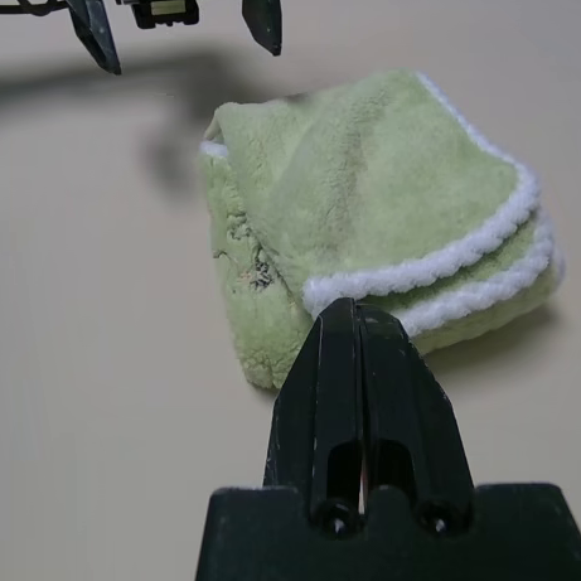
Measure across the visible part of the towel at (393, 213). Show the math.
Physical size: about 13.9 cm
Endpoints: (213, 254), (537, 181)
Size in pixels = sqrt((537 - 213)^2 + (254 - 181)^2) = 332 px
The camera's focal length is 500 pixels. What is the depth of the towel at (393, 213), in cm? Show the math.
Depth = focal length * physical size / size in pixels = 500 * 13.9 / 332 = 20.9 cm
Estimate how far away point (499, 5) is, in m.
0.509
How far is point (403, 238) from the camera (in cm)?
18.8
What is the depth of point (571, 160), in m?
0.313
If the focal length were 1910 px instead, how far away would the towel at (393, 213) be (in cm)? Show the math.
Depth = focal length * physical size / size in pixels = 1910 * 13.9 / 332 = 80.0 cm
